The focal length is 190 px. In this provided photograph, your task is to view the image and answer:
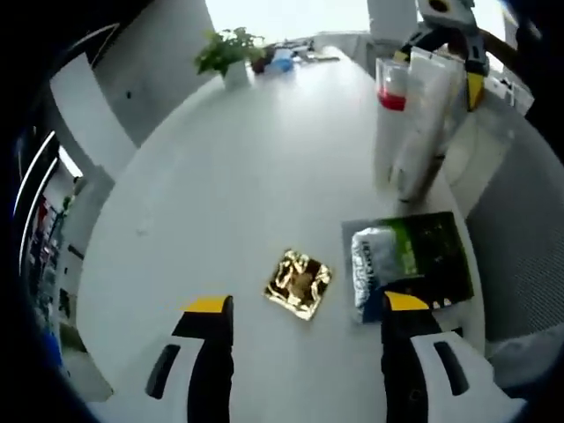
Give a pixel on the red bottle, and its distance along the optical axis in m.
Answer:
[390,97], 0.135 m

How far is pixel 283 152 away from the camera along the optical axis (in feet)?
1.049

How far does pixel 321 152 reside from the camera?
0.299m

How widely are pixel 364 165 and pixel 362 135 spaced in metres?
0.082

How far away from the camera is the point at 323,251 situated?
0.686 feet

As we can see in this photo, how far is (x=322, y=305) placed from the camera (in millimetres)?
178

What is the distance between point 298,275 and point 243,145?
0.293m

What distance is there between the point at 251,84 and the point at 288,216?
0.760 metres

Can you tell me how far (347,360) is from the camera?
0.459ft

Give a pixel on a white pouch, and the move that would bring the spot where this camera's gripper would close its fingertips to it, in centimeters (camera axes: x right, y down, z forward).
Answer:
(378, 261), offset (8.9, -0.2, 6.2)

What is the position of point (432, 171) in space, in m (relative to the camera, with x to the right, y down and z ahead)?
(0.144, -0.049, 0.160)

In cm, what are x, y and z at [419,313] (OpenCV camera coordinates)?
(6.2, 5.0, 7.3)

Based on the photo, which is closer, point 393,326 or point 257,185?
point 393,326

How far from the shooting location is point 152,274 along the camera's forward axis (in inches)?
9.45

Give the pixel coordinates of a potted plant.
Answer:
[228,52]

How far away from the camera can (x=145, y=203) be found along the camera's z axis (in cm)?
35.8

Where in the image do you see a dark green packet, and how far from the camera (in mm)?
(433, 256), 171 mm

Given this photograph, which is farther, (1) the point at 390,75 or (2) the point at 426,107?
(1) the point at 390,75

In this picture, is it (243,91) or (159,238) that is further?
(243,91)

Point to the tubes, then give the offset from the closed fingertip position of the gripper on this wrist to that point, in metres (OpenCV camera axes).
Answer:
[427,115], offset (0.096, -0.125, -0.027)

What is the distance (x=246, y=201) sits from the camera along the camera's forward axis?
275 mm

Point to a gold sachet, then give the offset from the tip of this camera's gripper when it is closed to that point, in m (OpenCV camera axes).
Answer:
(298,284), offset (0.002, 0.023, 0.071)

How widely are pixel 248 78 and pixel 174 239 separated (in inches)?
35.65
